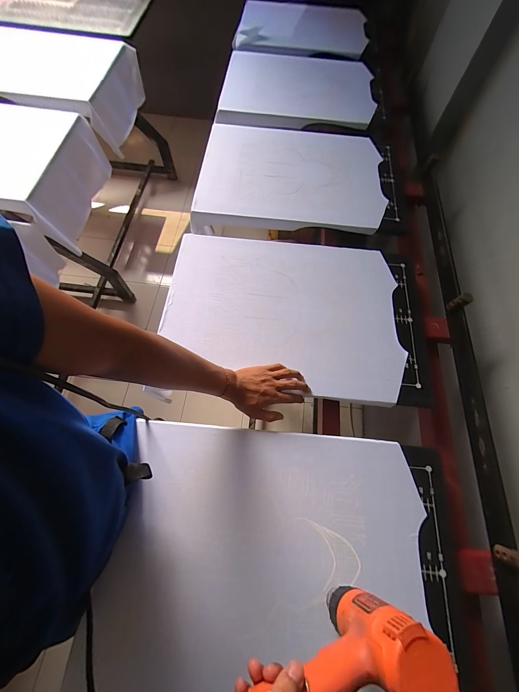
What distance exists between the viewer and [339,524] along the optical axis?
46.5cm

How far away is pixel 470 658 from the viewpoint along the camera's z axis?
1.359ft

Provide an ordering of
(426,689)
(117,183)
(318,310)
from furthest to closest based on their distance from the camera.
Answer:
(117,183) → (318,310) → (426,689)

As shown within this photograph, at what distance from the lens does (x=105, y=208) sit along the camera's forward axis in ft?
7.026

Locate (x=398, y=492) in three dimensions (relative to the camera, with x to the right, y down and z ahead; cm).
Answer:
(25.4, 26.7, 48.0)

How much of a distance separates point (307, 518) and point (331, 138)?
1.108m

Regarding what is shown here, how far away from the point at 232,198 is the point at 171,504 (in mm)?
772

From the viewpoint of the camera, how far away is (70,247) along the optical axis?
94.5 centimetres

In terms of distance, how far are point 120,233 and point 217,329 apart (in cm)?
190.4

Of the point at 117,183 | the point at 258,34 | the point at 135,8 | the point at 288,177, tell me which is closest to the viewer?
the point at 288,177

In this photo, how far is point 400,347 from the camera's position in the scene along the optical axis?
0.597 meters

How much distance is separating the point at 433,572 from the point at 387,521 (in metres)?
0.096

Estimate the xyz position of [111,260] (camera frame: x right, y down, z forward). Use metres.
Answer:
(-0.953, -0.552, 1.804)

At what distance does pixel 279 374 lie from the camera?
534 millimetres

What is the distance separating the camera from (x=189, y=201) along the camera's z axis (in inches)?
84.70

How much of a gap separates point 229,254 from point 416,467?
0.633 meters

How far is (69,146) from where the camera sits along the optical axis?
41.70 inches

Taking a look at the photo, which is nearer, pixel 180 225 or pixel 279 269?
pixel 279 269

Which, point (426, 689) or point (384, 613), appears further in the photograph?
point (384, 613)

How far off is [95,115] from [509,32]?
1355mm

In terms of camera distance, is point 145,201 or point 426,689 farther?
point 145,201

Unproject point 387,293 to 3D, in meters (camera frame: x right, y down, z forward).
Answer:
(0.316, -0.127, 0.650)

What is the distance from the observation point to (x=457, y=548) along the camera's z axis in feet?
1.552
